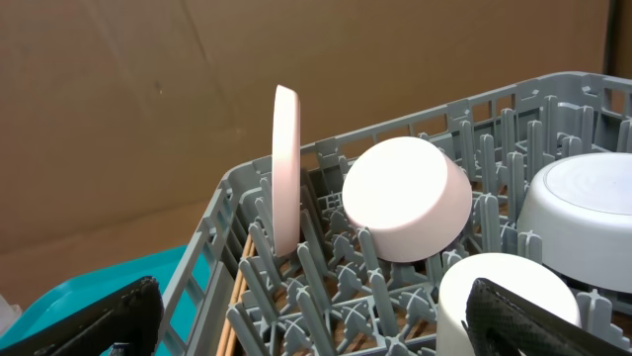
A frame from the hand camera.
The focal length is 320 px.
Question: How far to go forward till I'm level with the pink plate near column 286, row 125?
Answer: 19.4 cm.

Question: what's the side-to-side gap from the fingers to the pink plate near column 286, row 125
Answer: 2.4 cm left.

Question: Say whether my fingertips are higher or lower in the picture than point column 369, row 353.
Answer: Higher.

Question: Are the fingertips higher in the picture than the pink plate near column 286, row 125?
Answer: No.

